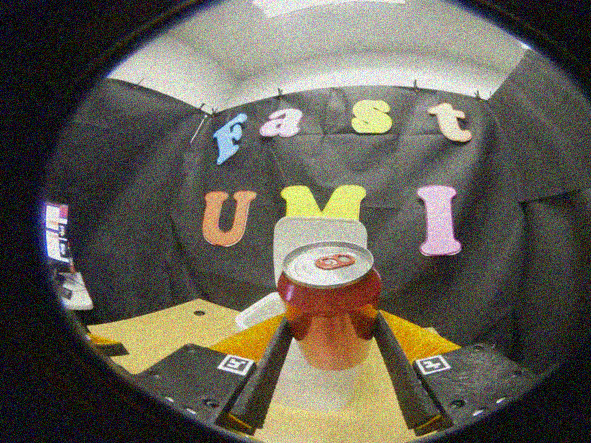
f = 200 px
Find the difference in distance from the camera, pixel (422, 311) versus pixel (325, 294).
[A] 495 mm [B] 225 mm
A
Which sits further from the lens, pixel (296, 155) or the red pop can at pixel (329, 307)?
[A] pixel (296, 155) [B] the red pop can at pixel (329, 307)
A
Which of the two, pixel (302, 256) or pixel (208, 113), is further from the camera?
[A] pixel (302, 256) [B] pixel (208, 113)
B
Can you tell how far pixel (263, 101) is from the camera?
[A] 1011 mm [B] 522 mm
A
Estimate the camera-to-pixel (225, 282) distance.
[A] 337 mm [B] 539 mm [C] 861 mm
C
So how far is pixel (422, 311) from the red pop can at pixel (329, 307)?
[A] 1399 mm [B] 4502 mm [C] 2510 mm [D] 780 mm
D
